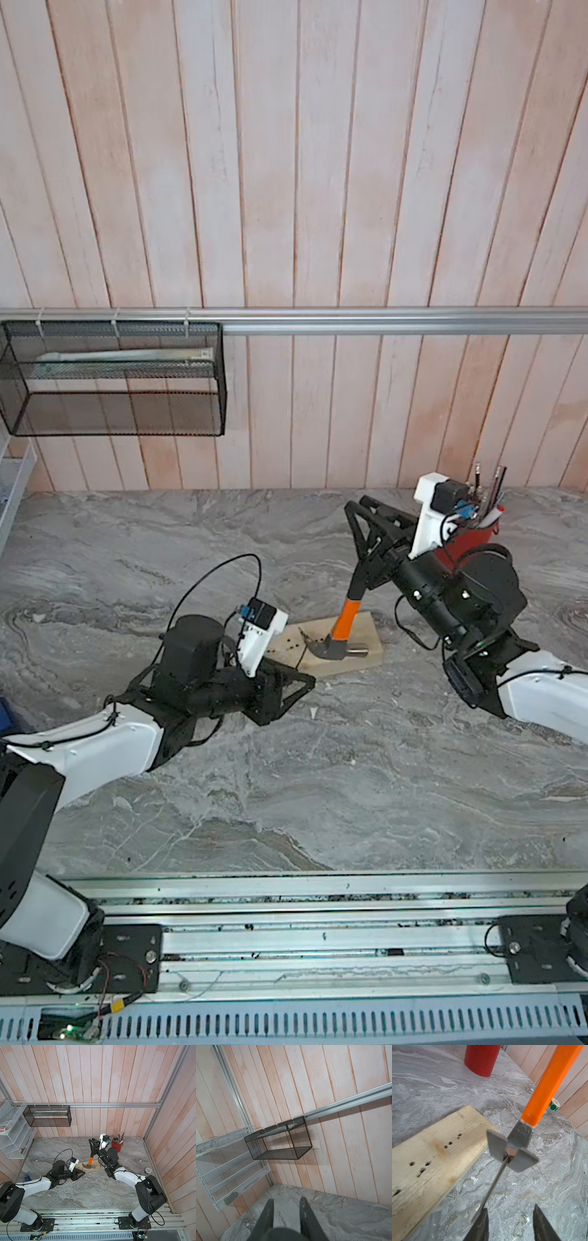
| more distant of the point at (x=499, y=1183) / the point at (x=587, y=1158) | The point at (x=587, y=1158) |
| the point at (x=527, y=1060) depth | 23 in |
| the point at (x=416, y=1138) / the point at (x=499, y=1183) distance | 6 in |
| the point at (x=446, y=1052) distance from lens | 15 in |
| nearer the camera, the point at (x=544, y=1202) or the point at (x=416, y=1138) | The point at (x=416, y=1138) |
